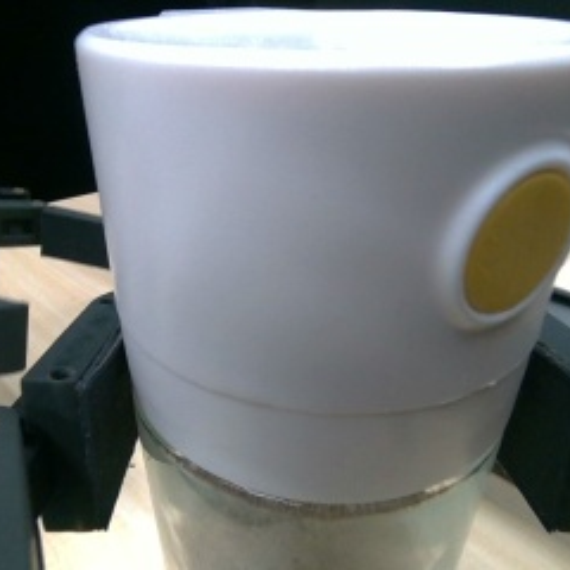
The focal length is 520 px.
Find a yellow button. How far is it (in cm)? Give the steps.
Pixel: (521, 238)
Endpoints: (475, 309), (565, 173)
Size in pixels = sqrt((565 - 475)**2 + (309 - 173)**2) = 163 px
Actual size ~ 1.6 cm
Depth = focal length * actual size / size in pixels = 520 * 1.6 / 163 = 5.1 cm
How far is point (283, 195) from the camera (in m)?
0.048
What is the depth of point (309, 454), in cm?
6.4
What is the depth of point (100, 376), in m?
0.075
